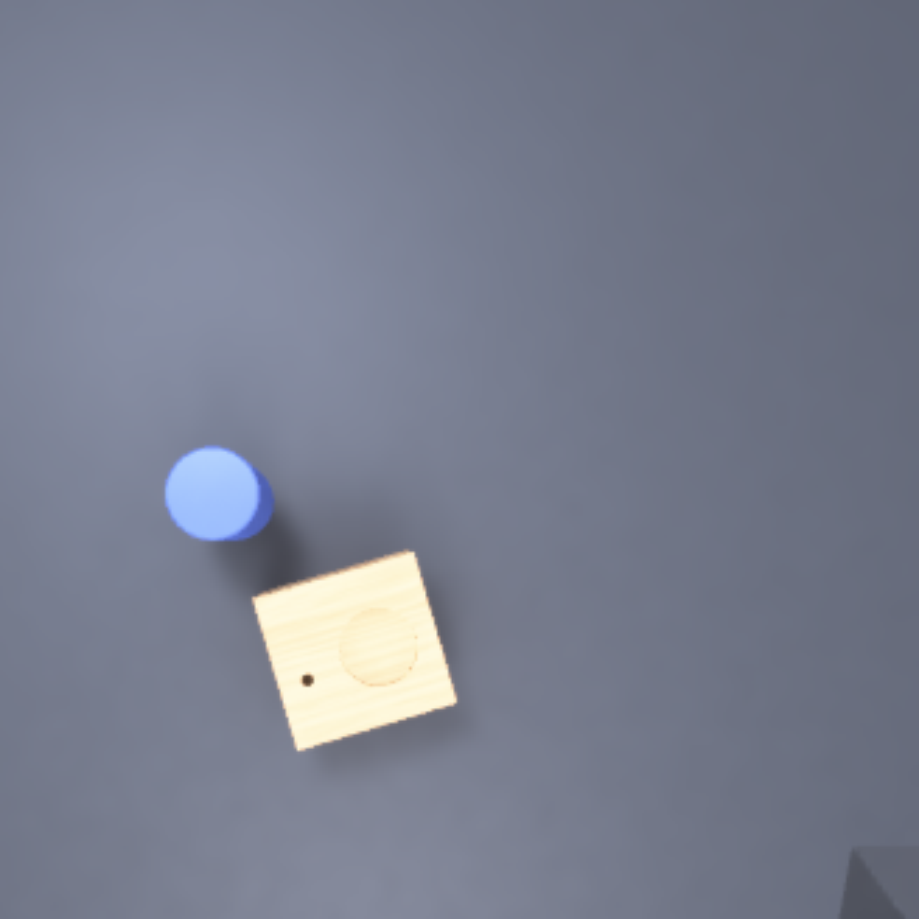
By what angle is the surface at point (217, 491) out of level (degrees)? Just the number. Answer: 0
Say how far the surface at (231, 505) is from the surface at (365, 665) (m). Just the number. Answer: 0.09
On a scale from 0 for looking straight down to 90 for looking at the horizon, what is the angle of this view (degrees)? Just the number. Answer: 9
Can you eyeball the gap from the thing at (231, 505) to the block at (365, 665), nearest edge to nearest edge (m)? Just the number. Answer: 0.03
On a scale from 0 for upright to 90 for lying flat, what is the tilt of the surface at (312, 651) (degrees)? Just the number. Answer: 90
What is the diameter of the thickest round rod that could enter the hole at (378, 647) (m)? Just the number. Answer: 0.03
